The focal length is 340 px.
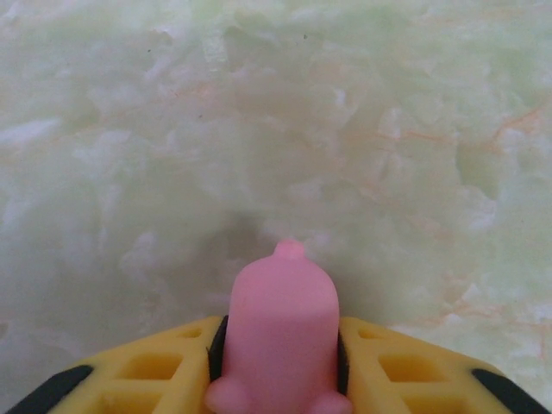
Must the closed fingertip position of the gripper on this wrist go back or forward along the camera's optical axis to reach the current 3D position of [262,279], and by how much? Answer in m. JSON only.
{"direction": "back", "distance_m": 0.017}

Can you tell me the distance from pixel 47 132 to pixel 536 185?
0.163 m

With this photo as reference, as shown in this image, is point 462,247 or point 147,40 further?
point 147,40

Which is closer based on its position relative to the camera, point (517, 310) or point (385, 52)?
point (517, 310)

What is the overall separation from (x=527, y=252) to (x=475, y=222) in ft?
0.057

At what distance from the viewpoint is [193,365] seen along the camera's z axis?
2.51 inches

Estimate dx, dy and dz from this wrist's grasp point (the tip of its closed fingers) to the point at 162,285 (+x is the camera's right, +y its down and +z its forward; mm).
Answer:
(-35, -6, 5)

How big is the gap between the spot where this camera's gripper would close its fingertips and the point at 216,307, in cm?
1.9

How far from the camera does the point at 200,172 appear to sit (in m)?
0.110

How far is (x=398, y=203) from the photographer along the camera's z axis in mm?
107

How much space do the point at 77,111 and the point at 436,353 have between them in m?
0.128

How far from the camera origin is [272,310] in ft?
0.239

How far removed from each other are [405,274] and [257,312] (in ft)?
0.168

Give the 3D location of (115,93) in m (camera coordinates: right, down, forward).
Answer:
(-0.056, -0.040, 0.118)

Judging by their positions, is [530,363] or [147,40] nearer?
[530,363]

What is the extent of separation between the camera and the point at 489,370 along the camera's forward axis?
0.062 meters

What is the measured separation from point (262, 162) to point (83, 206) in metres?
0.059

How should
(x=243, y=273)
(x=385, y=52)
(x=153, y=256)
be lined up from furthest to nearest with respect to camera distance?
(x=385, y=52), (x=153, y=256), (x=243, y=273)

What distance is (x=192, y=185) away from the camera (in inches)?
4.28

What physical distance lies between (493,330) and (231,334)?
76 mm

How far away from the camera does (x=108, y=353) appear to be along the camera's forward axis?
0.224ft

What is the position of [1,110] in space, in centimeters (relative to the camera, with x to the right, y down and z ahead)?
(-9.5, -3.3, 11.6)

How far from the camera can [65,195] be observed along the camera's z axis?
108 millimetres

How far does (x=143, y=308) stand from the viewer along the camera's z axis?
3.87 inches

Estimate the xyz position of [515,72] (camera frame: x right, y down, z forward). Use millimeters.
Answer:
(86, -48, 121)

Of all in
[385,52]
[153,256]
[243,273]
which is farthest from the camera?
[385,52]

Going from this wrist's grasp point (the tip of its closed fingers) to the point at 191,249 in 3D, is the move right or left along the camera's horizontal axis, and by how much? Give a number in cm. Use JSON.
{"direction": "left", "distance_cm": 2.7}
